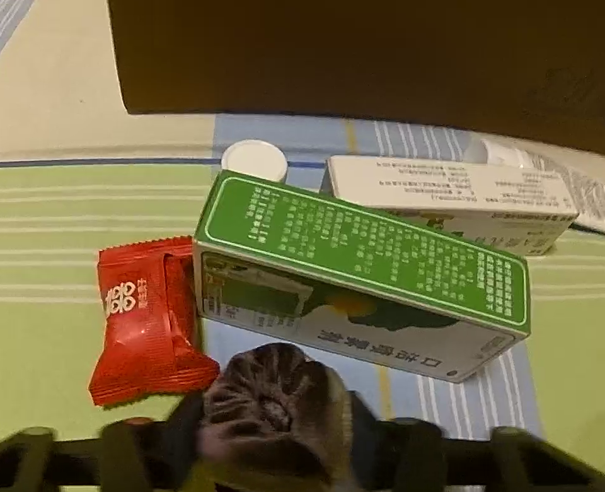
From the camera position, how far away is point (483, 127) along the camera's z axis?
0.867 feet

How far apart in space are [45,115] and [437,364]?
0.754 ft

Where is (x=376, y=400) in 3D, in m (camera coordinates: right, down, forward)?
(0.030, 0.061, 0.180)

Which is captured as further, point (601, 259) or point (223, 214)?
point (601, 259)

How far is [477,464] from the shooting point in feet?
0.290

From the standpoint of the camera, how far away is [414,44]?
0.675 feet

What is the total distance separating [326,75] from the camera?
22.1 cm

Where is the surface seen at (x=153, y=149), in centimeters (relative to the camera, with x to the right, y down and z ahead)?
(-7.3, -4.9, 22.2)

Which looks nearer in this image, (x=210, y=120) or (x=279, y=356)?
(x=279, y=356)

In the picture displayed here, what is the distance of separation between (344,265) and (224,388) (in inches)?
2.06

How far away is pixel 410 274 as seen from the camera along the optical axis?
0.147 m

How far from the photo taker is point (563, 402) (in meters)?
0.193

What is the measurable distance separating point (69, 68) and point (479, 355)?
261mm

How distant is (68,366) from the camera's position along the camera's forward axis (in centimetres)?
16.4

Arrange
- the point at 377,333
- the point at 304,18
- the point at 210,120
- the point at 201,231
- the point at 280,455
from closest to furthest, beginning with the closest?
the point at 280,455, the point at 201,231, the point at 377,333, the point at 304,18, the point at 210,120

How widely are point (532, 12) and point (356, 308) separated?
164 millimetres

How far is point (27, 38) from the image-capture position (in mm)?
249

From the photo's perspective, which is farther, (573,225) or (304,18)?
(573,225)

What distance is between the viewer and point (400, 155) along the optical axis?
9.69 inches

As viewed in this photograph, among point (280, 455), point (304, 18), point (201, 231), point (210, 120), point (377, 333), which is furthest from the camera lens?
point (210, 120)

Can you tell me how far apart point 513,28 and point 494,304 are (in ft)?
0.458

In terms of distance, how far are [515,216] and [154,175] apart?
16.9cm

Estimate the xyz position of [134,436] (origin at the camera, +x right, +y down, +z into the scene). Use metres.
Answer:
(-0.036, 0.040, 0.090)
